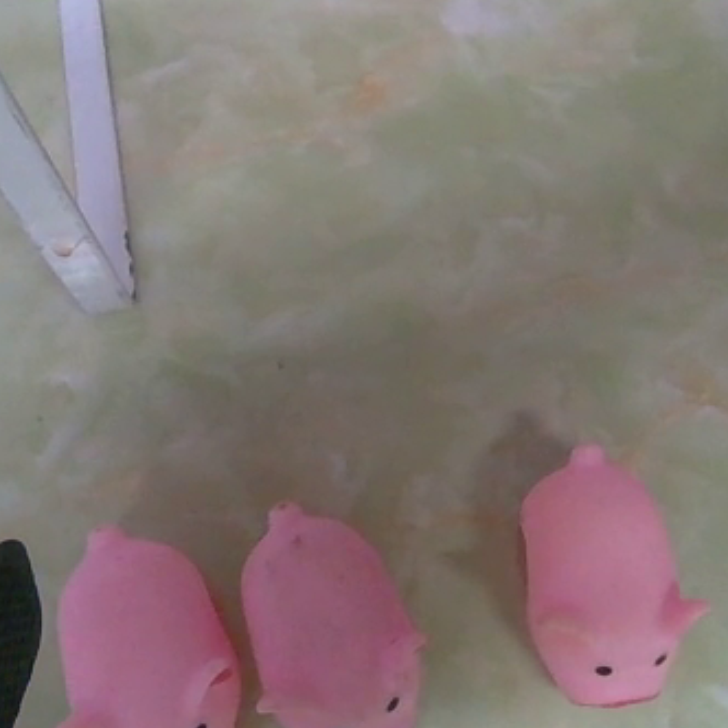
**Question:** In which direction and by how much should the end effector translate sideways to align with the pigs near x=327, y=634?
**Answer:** Just about 1.2 cm left.

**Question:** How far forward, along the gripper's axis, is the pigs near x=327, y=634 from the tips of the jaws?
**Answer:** About 3.7 cm, forward only.

